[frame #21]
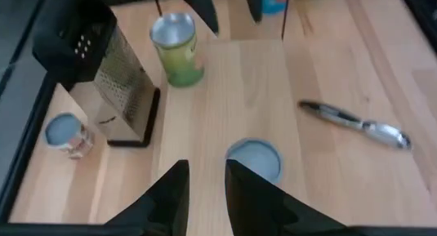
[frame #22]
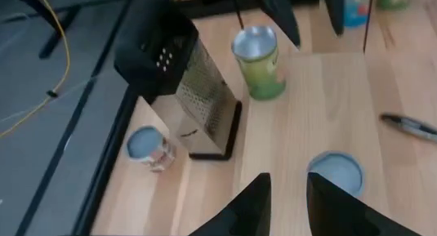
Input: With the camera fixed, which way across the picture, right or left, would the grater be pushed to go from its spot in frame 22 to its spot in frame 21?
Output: left
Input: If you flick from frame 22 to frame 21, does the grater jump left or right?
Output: left
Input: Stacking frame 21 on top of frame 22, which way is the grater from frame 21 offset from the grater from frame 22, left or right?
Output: left
